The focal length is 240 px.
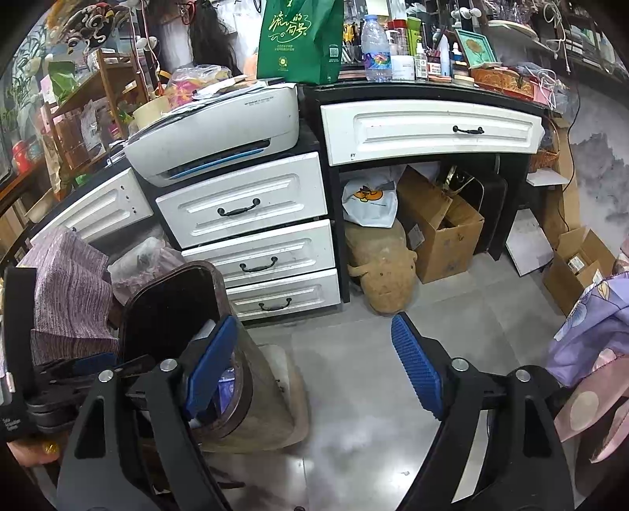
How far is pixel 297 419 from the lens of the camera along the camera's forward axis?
48.4 centimetres

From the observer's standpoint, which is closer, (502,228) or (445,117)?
(445,117)

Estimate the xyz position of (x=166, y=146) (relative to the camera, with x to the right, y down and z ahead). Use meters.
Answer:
(-0.313, -0.226, 0.402)

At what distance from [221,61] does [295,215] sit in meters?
0.591

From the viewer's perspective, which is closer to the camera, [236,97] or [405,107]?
[236,97]

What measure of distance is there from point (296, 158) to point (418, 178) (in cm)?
55.2

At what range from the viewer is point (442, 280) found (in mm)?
912

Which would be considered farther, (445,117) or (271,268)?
(271,268)

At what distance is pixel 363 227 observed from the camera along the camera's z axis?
82.8cm

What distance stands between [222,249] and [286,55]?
20.84 inches

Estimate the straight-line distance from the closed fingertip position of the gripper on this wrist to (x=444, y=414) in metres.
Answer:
0.085

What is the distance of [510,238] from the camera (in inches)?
34.84

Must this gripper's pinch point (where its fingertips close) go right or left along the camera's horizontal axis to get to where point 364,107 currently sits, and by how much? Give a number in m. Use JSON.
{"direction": "right", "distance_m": 0.103}

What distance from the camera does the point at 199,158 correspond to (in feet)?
1.466

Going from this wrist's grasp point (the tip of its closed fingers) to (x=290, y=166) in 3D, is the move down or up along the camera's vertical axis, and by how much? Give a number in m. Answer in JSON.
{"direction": "up", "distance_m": 0.234}

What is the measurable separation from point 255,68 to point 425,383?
0.861 m

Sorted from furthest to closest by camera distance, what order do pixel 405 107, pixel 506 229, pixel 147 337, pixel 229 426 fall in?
pixel 506 229
pixel 405 107
pixel 147 337
pixel 229 426

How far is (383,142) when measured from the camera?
0.507 metres

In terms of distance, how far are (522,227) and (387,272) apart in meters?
0.856

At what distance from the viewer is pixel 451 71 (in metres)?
0.571

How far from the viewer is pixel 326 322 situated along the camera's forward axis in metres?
0.871

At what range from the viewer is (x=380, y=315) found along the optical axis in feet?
2.793

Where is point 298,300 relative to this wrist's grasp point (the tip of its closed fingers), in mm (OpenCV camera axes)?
(-58, 118, 667)

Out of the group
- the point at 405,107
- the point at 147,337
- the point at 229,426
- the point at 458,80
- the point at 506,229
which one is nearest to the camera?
the point at 229,426

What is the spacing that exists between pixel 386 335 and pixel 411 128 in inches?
25.79

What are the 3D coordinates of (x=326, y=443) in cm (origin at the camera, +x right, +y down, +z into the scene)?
(3.2, 55.2, 54.6)

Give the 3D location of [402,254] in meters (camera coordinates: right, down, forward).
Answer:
(0.285, 0.001, 0.762)
